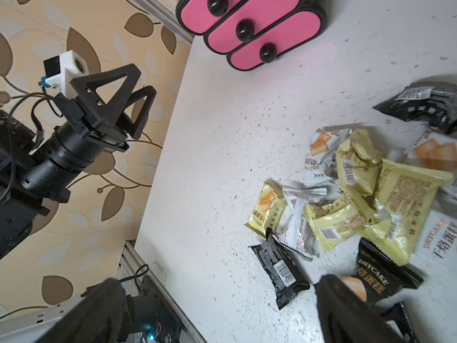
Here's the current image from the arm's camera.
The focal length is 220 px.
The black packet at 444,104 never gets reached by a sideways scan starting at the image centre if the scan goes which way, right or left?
Left
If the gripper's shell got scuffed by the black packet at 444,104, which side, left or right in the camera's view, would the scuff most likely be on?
Right
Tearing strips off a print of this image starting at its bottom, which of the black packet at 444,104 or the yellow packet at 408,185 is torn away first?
The yellow packet
